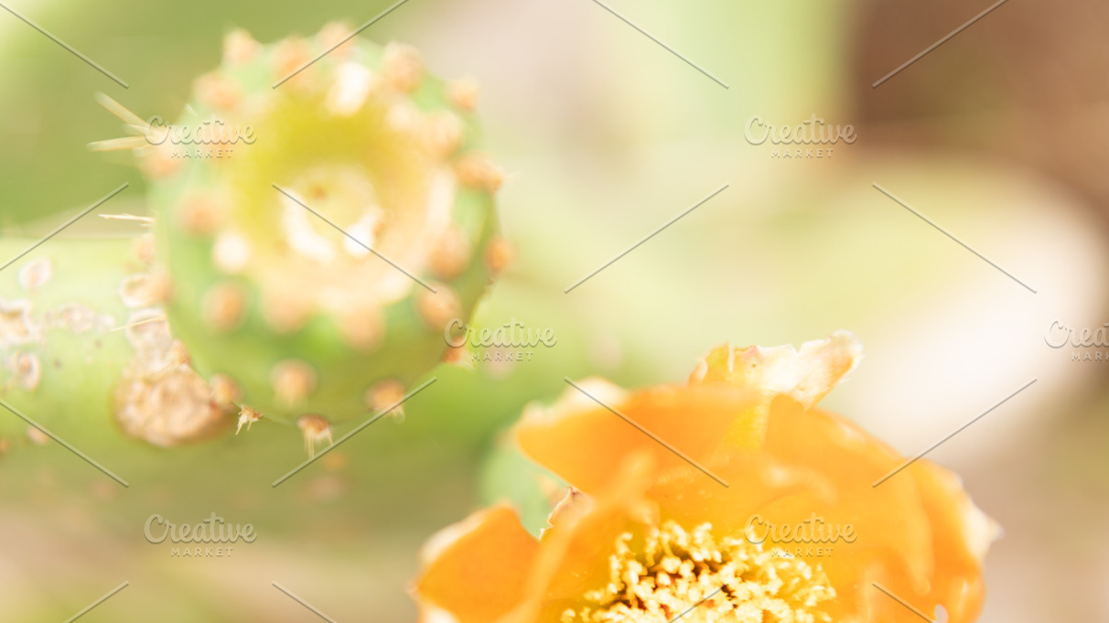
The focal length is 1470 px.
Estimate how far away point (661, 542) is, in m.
0.17
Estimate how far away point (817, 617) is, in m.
0.17
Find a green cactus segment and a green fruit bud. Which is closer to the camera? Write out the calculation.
Green cactus segment: at (10, 346), depth ≈ 17.1 cm
Green fruit bud: at (321, 222), depth ≈ 13.1 cm
Compare the depths: 13.1 < 17.1
Closer to the camera: green fruit bud
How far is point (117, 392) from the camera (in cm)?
16.6
